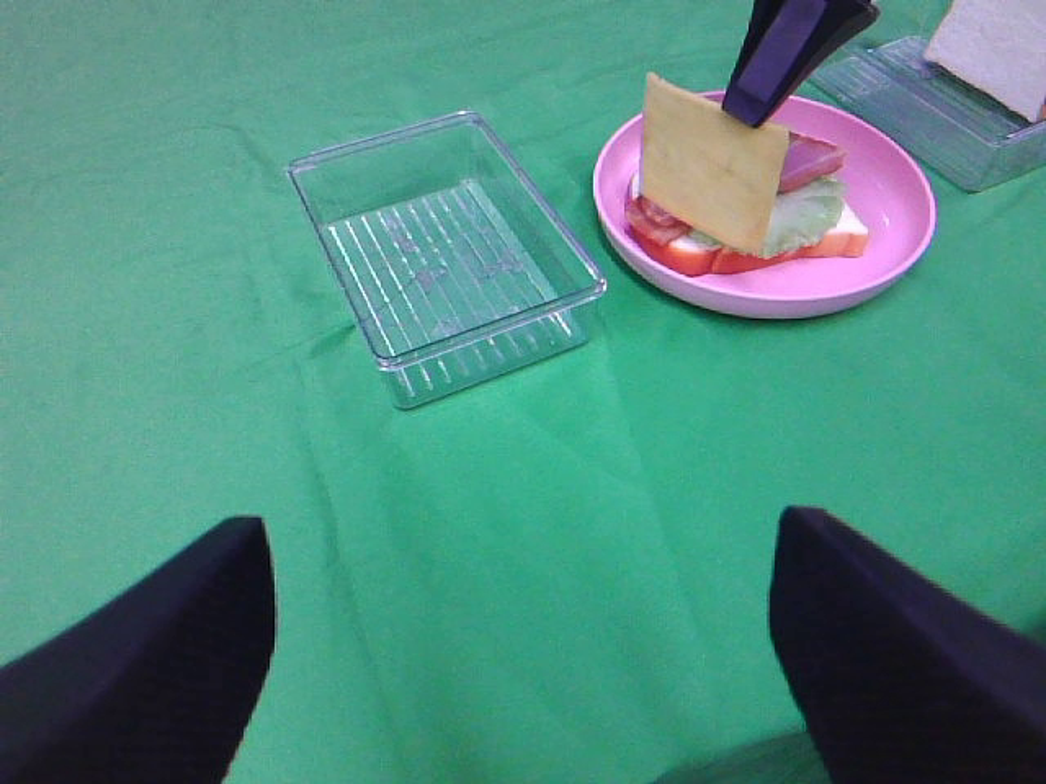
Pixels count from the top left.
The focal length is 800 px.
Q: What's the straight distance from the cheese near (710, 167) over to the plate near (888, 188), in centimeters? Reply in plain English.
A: That's roughly 15.6 centimetres.
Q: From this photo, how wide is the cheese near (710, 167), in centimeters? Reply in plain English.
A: It measures about 8.5 centimetres.
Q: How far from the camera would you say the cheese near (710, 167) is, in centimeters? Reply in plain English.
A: Close to 45.8 centimetres.
